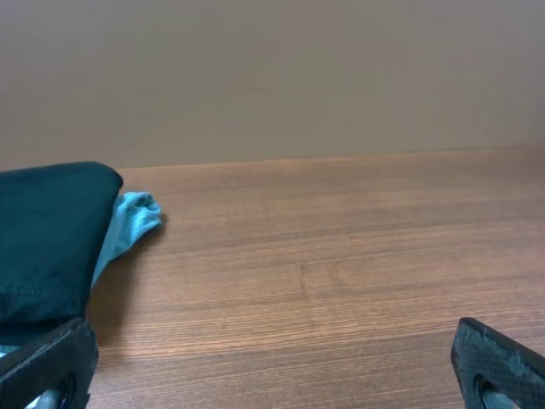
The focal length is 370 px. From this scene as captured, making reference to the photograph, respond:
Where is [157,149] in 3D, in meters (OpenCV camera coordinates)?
(-0.184, -0.088, 0.591)

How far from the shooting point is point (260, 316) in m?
0.322

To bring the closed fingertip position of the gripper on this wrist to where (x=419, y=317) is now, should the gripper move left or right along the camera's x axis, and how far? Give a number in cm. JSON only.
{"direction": "right", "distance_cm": 12.8}

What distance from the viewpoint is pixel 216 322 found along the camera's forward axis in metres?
0.318

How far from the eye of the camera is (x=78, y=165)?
18.24 inches

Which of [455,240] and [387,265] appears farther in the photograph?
[455,240]

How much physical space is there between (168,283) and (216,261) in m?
0.054

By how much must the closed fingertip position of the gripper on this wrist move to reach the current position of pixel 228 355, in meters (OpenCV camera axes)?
(-0.035, 0.084, 0.194)

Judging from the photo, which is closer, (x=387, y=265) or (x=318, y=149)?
(x=387, y=265)

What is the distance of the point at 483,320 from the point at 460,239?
12.5 cm

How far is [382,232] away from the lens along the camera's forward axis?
0.430m

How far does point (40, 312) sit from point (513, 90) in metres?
0.712

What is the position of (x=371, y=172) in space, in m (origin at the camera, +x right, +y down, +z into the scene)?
(0.154, -0.050, 0.571)

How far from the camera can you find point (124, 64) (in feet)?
1.697

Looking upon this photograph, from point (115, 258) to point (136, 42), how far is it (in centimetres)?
30.1

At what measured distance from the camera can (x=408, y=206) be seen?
1.577ft

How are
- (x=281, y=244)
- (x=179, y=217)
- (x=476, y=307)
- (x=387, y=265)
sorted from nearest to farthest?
(x=476, y=307), (x=387, y=265), (x=281, y=244), (x=179, y=217)

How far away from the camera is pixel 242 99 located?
56.3 cm

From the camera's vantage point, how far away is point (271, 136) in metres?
0.600

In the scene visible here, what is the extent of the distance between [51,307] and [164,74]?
1.229 ft

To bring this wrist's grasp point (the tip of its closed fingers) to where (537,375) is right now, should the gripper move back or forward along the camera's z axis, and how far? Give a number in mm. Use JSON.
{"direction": "back", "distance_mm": 30}

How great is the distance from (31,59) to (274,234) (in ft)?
1.344

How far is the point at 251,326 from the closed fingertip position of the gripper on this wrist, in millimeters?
230

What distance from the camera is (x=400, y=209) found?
1.559 feet

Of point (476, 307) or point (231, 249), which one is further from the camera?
point (231, 249)

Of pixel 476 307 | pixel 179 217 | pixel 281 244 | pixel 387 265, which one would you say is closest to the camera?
pixel 476 307

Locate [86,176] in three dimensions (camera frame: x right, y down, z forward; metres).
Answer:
(-0.218, -0.033, 0.433)
